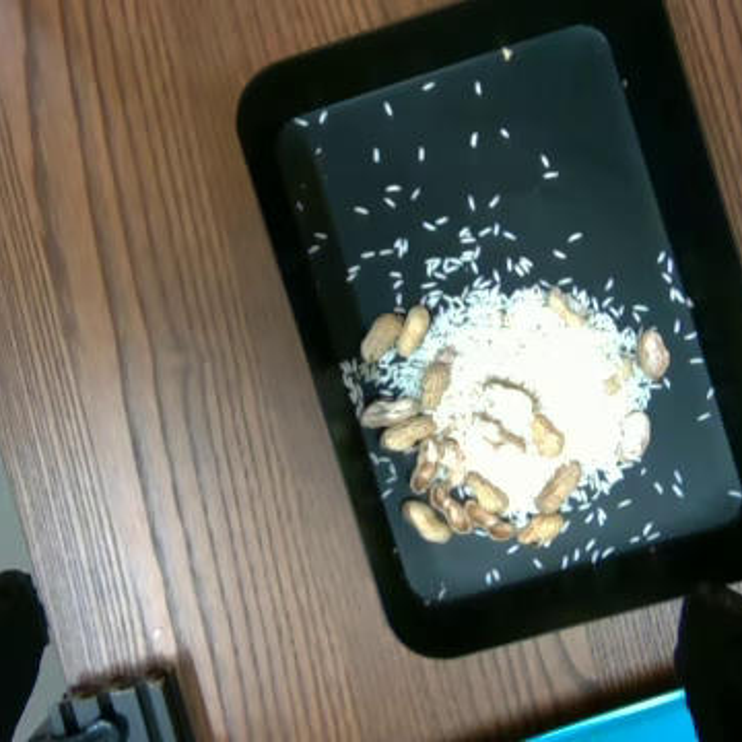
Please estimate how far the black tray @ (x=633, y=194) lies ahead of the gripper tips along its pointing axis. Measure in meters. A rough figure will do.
0.25 meters
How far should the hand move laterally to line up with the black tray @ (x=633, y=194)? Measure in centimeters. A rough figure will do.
right: 13 centimeters
